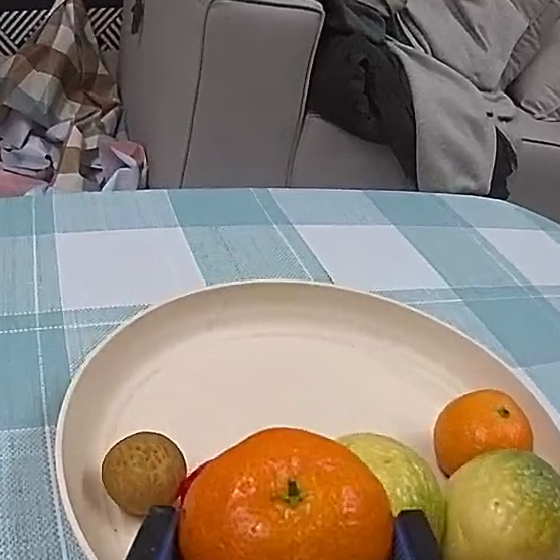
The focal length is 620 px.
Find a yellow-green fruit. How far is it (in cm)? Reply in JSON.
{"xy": [143, 470], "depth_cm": 22.5}
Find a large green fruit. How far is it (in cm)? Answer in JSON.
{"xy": [400, 470], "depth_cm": 21.4}
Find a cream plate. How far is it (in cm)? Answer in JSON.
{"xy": [215, 365], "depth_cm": 31.0}
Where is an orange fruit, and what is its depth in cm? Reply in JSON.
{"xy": [283, 520], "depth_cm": 11.3}
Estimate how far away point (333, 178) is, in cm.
116.7
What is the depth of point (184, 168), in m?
1.068
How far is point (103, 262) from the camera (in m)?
0.379
